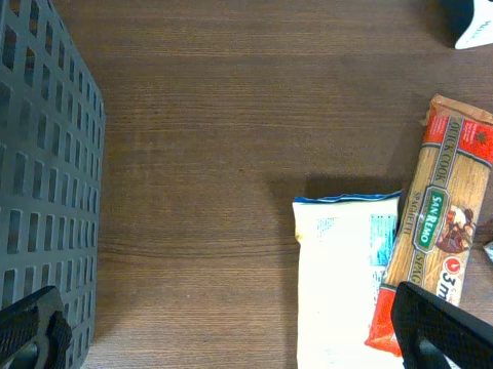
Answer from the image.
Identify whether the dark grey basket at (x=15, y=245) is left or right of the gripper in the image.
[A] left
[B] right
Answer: [A]
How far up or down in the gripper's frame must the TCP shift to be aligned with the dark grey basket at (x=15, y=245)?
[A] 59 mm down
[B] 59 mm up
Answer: [A]
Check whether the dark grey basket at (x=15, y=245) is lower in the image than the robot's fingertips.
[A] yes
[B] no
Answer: [B]
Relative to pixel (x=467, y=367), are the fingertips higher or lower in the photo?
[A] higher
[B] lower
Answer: [A]
